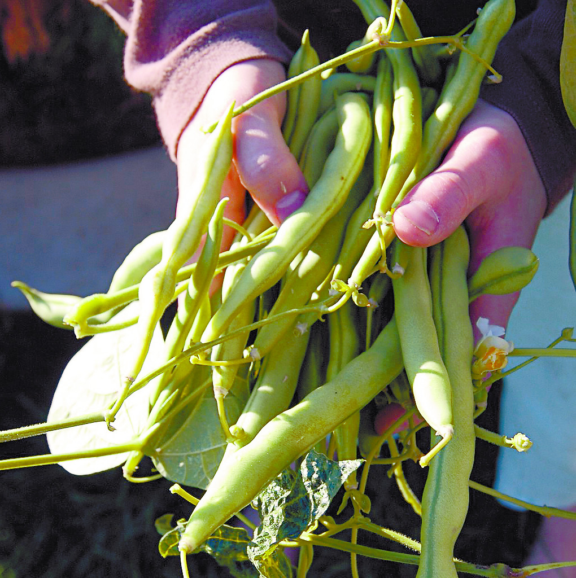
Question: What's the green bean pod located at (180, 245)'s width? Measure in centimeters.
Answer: 1.1

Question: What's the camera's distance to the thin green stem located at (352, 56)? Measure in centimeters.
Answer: 36.0

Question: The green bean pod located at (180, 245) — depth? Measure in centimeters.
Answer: 34.2

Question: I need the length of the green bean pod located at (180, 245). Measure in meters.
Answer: 0.119

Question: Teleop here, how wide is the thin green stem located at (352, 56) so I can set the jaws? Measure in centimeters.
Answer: 0.3

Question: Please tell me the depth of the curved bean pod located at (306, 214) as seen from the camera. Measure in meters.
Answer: 0.361

